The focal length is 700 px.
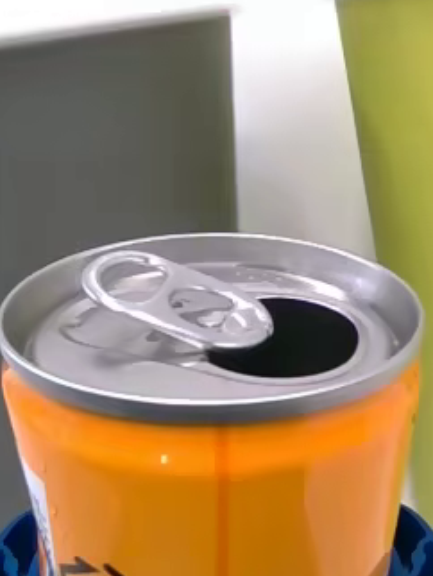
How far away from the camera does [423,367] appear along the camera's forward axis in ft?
0.801

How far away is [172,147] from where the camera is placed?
0.219 meters

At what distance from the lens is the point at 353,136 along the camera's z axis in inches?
15.05

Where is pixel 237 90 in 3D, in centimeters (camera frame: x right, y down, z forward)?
(1.2, -11.2, 39.6)

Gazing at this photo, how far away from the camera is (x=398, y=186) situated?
0.721ft

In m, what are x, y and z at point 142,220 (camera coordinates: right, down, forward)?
(-0.023, -0.021, 0.219)

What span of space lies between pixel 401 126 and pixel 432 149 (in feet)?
0.046

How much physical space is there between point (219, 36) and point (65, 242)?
8.5 cm

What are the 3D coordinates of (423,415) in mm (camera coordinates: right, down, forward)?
(76, 47, 257)

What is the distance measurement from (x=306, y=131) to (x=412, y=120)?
196mm

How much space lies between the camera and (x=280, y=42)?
374 millimetres

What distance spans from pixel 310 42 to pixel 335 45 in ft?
0.044

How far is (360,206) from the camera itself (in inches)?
15.69

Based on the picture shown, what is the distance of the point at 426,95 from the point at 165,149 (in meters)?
0.078

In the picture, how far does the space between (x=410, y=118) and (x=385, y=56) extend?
1.9 centimetres

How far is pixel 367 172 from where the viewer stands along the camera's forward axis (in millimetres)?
244

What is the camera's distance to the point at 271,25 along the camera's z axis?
0.372m

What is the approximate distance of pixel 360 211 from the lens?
40.0cm
